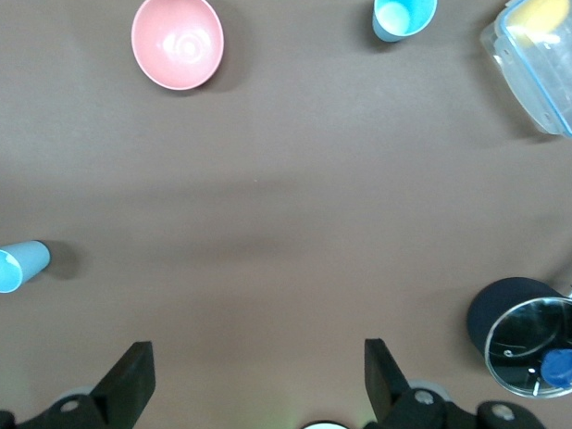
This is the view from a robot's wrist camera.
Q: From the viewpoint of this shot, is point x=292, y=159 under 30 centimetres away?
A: No
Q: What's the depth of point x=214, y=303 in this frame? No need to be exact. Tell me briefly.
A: About 66 centimetres from the camera.
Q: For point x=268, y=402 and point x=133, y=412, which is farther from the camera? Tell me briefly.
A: Point x=268, y=402 is more distant.
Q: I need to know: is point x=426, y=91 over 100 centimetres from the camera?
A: No
